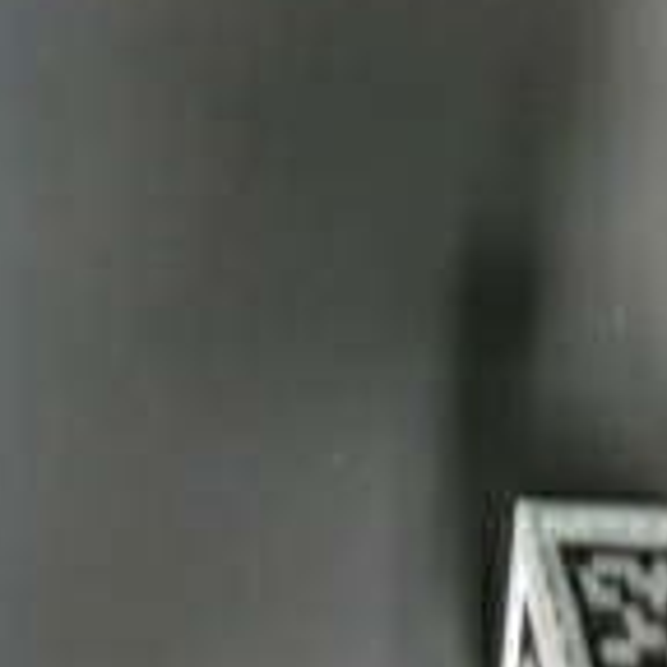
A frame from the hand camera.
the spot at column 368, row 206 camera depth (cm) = 10.8
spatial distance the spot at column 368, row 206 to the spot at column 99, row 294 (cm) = 4.0
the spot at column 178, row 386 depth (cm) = 11.5
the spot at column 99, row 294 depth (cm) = 11.2
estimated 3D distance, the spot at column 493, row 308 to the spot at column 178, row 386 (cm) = 4.9
